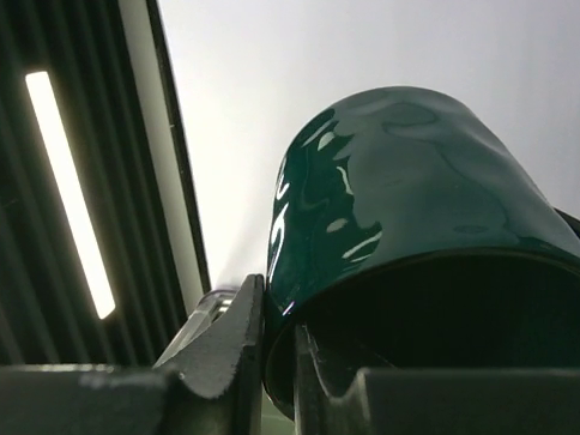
[INFO] the spot at (53, 65) vs the spot at (517, 50) farther: the spot at (53, 65)
[INFO] the spot at (191, 294) vs the spot at (375, 291) nearer: the spot at (375, 291)
[INFO] the spot at (113, 11) depth estimate: 7.2ft
[INFO] camera proximity the spot at (482, 203) vs the spot at (152, 215): the spot at (482, 203)
